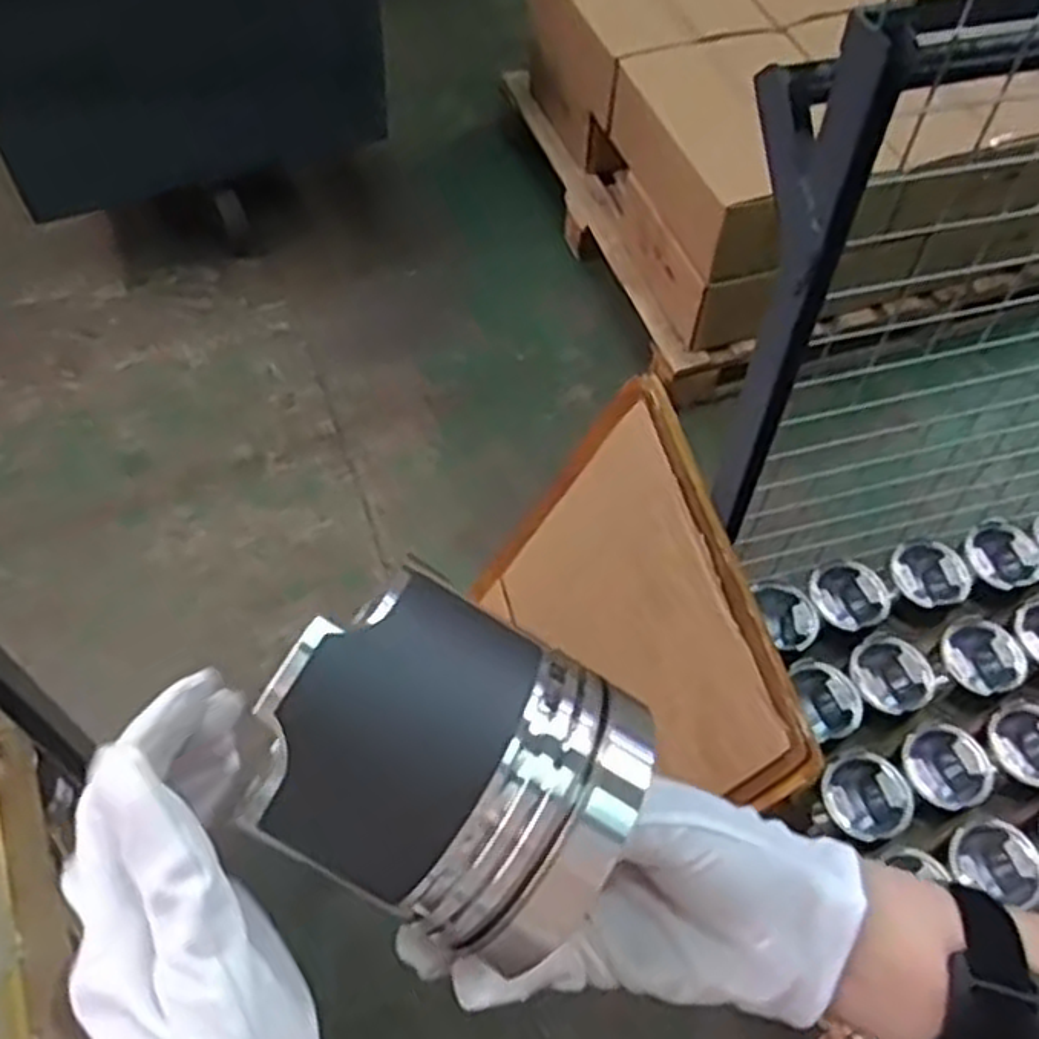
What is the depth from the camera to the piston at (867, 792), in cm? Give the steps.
Edges: (820, 797), (915, 797)
Real size across the line of sight ≈ 10.8 cm
Size in pixels = 915 - 820 = 95 px
Focal length ≈ 960 px
Depth = focal length · real size / size in pixels = 960 · 10.8 / 95 = 109.1 cm
